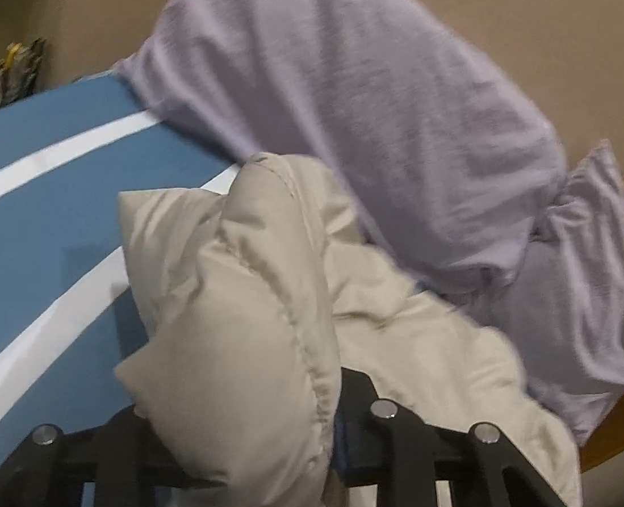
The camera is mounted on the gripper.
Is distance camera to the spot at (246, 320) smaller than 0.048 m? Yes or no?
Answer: no
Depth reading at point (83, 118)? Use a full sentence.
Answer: The distance from the camera to point (83, 118) is 0.296 m.
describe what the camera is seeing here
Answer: A black gripper is at a bunched-up beige padded fabric item on a blue surface with white stripes, with light purple pillows behind it.
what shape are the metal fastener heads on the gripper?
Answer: They look round.
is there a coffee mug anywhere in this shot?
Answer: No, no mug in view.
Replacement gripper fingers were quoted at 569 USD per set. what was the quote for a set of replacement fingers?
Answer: 569 USD per set
